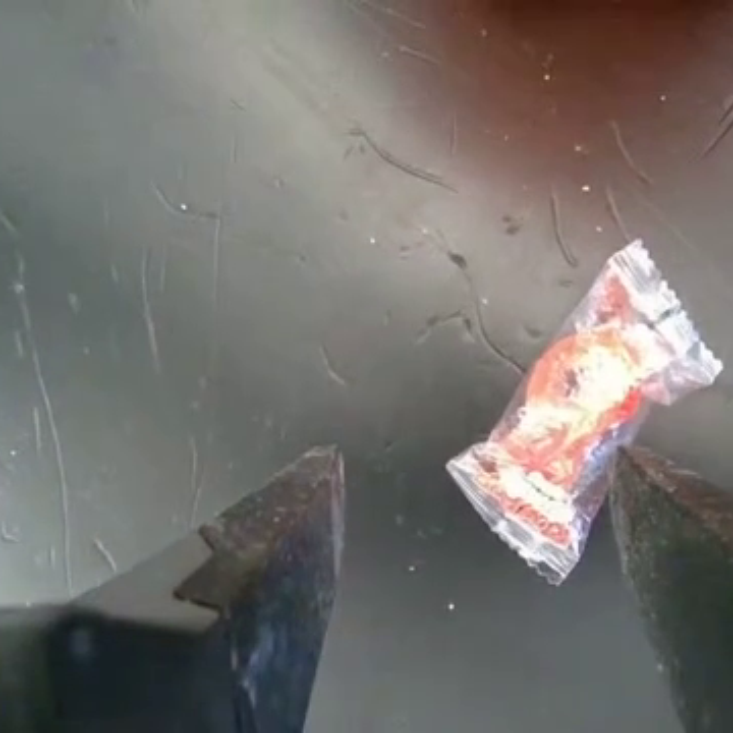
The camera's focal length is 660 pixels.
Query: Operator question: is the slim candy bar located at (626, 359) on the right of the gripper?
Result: Yes.
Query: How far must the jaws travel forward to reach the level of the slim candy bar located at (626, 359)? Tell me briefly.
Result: 47 millimetres along the approach axis.
